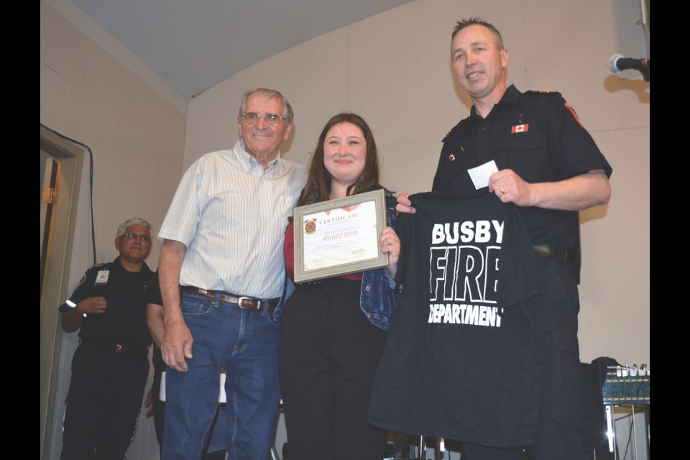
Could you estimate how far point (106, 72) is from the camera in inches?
180

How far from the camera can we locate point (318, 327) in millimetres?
1827

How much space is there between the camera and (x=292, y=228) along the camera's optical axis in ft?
7.05

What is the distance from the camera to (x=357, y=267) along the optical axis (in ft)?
6.15

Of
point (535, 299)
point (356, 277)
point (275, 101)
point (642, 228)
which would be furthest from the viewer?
point (642, 228)

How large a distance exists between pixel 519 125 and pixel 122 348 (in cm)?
302

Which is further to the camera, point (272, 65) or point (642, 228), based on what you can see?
point (272, 65)

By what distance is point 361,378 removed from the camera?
1780 millimetres

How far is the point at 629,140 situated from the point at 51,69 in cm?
423

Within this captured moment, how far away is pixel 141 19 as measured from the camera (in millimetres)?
4590

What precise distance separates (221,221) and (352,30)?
12.4ft

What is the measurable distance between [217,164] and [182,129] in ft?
11.9

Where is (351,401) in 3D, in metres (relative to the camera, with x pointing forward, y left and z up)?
(1.77, -0.02, -0.52)

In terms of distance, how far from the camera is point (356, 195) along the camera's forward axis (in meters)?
1.99

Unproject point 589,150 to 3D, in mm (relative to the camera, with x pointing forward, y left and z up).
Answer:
(1738, -729, 237)

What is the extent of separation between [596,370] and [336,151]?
5.16 ft

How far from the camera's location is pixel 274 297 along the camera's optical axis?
7.07 ft

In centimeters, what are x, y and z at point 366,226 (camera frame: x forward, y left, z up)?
(196, -7, 1)

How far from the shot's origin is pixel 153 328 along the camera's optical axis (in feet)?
10.1

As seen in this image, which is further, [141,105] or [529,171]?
[141,105]

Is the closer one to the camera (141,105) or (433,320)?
(433,320)

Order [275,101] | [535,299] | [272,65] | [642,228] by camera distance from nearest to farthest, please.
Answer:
[535,299], [275,101], [642,228], [272,65]

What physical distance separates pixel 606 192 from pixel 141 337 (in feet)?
10.3
